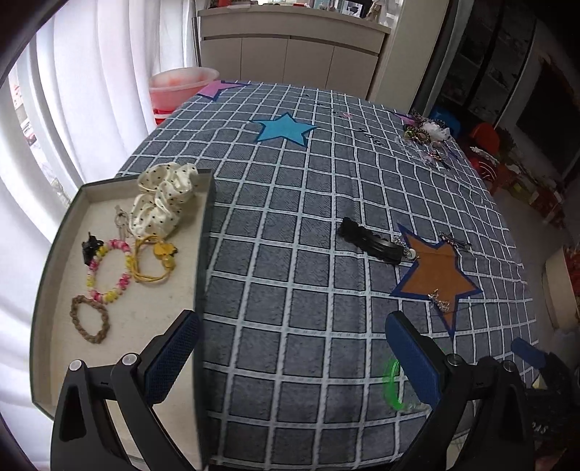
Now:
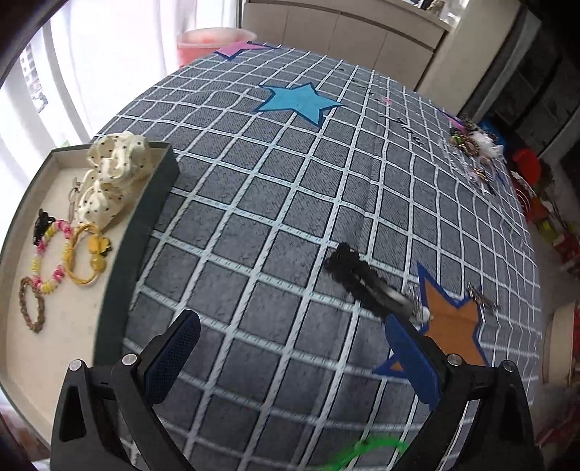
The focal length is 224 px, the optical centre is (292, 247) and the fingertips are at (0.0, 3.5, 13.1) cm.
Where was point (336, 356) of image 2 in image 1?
[362, 288]
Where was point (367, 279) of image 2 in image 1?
[366, 237]
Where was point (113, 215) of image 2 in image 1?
[174, 225]
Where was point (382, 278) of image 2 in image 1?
[376, 235]
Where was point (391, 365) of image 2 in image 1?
[401, 288]
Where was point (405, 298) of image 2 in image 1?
[395, 245]
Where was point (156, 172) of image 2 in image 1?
[209, 188]
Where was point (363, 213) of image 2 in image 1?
[352, 199]
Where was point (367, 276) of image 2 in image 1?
[366, 235]
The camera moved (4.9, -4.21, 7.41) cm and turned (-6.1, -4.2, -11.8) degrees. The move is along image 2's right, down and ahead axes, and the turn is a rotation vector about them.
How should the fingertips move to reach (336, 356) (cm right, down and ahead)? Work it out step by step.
Same point in image 1: (362, 288)
Lens distortion: too large to triangulate
Depth ≈ 14.0 cm
Right of the camera ≈ 3.0 cm
Down from the camera ≈ 7.5 cm
Offset = (right, down, depth) - fingertips = (3.0, 7.5, 14.0) - (0.0, 3.5, 13.1) = (3.0, 4.0, 0.9) cm
Between the fingers? no
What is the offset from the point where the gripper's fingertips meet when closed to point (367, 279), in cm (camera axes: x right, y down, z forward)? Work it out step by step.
Same point in image 1: (366, 237)
Lens distortion: small
Without the rotation = (366, 237) rotated by (6.1, 4.2, 11.8) degrees = (388, 230)
Shift in y = 230 - 279 = -49 px
Pixels from centre = 230 - 247 = -17 px
Depth = (focal length * move down - pixels from centre * move ahead) / shift = (224 * (-4.21) - (-17) * 7.41) / (-49) = (-943.04 - (-125.97)) / (-49) = -817.07 / (-49) = 16.7 cm
Right of the camera ≈ 5.8 cm
Down from the camera ≈ 2.5 cm
Offset = (right, down, depth) - fingertips = (5.8, 2.5, 16.7) - (0.0, 3.5, 13.1) = (5.8, -1.0, 3.6) cm
Between the fingers? no
